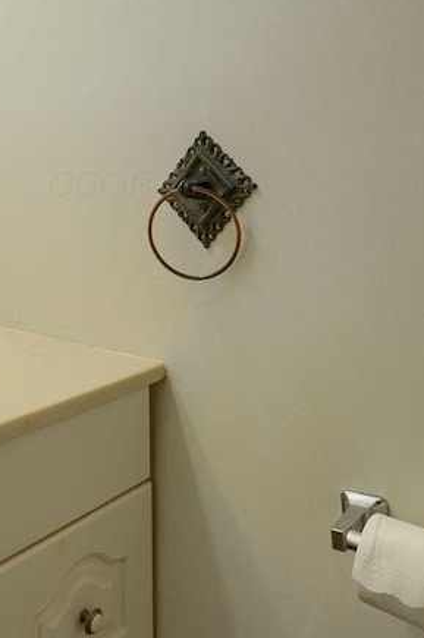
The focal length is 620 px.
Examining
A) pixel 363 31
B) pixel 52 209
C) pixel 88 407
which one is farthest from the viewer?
pixel 52 209

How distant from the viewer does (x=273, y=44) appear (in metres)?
0.82

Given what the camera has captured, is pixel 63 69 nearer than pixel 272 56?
No

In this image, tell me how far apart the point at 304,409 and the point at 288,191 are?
11.7 inches

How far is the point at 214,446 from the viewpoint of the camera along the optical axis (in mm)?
1007

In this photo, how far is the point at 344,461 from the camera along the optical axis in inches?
35.4

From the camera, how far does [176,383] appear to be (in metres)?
1.02

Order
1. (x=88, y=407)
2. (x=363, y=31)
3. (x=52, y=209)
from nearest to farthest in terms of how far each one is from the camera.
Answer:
(x=363, y=31) < (x=88, y=407) < (x=52, y=209)

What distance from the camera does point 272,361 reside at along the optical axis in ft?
3.03

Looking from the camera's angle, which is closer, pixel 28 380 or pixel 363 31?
pixel 363 31

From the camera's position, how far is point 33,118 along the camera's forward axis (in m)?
1.08

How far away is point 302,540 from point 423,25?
693 millimetres

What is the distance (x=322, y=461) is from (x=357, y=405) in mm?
97

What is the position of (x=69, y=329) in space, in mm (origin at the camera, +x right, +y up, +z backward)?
(-253, -13, -1113)

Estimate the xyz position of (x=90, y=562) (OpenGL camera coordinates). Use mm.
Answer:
(-179, -333, -971)

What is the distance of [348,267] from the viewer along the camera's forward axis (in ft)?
2.74

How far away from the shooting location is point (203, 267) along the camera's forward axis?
946mm

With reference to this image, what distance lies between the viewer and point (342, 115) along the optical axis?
31.3 inches

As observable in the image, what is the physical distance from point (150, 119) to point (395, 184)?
39cm

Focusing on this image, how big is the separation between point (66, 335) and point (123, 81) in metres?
0.46

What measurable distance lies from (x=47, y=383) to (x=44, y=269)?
0.92 feet

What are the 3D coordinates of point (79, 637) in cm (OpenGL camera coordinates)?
(-19, -43, -97)
